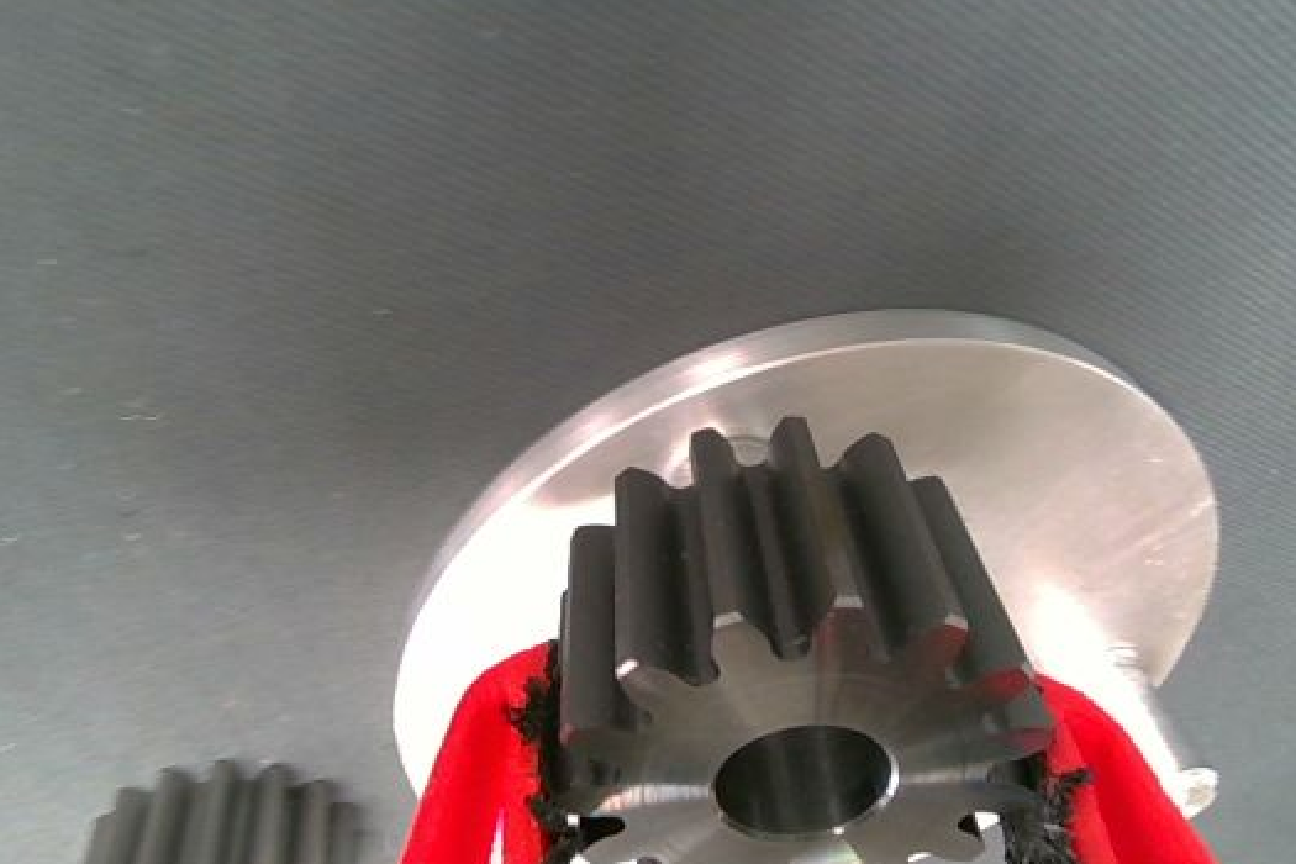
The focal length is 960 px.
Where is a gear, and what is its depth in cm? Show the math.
Pixel: (798, 694)
Edges: (564, 686), (1016, 638)
Span in pixels = √((1016 − 564)² + (686 − 638)²) = 455 px
Physical span ≈ 3.7 cm
Depth = focal length × physical span / span in pixels = 960 × 3.7 / 455 = 7.8 cm
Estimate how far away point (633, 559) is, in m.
0.083
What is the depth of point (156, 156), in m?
0.094
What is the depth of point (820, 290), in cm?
12.0
